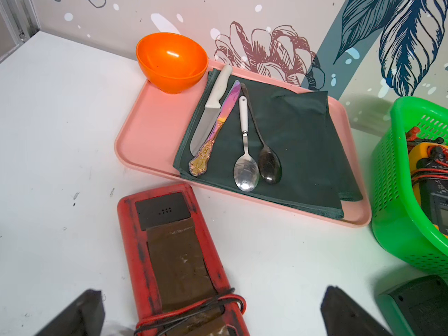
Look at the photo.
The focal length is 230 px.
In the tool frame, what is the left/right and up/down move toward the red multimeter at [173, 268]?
left: 3.8 cm; down: 9.2 cm
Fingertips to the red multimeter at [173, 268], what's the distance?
13.7 cm
